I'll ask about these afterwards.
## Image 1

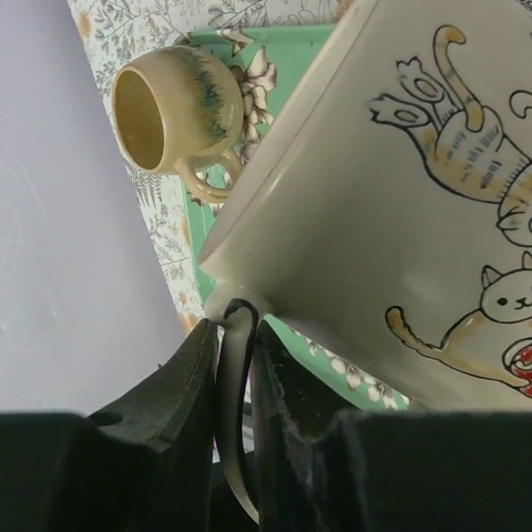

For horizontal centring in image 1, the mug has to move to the right.
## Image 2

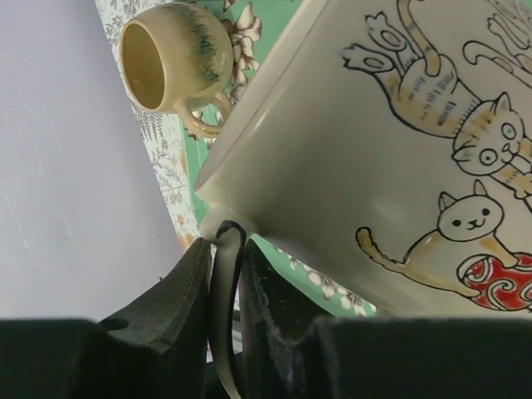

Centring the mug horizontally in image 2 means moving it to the right.
